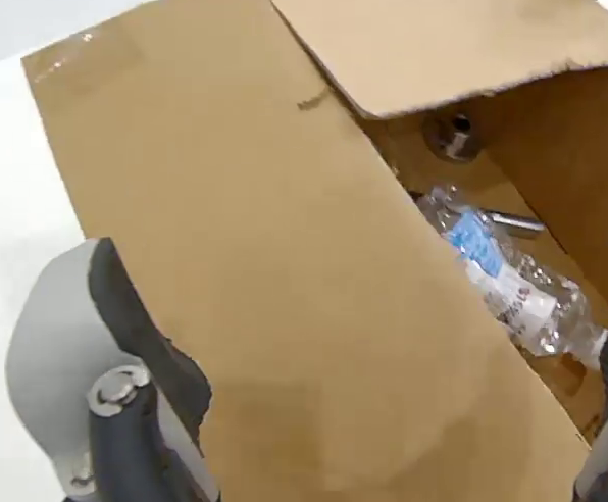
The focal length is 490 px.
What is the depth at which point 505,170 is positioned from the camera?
1.408 feet

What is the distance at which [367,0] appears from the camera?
0.869ft

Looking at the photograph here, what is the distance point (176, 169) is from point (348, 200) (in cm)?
7.4

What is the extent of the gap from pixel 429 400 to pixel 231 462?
0.238ft

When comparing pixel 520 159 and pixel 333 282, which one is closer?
pixel 333 282

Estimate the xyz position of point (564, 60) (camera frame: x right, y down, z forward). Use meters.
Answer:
(0.149, -0.110, 0.261)

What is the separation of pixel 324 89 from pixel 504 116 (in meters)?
0.252

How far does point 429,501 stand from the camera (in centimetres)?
16.0

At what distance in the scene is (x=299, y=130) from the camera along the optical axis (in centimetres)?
21.8

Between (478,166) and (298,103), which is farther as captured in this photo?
(478,166)

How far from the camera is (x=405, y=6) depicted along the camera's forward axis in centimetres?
26.8

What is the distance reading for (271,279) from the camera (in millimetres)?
195

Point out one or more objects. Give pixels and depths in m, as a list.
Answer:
- bottle (507, 283): 0.321 m

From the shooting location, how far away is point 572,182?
1.217ft

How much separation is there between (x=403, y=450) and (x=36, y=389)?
4.96 inches

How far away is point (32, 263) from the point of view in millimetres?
333

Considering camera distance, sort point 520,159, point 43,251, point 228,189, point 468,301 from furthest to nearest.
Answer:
1. point 520,159
2. point 43,251
3. point 228,189
4. point 468,301

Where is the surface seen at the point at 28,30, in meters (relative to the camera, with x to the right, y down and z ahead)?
(-0.696, -0.559, 1.327)
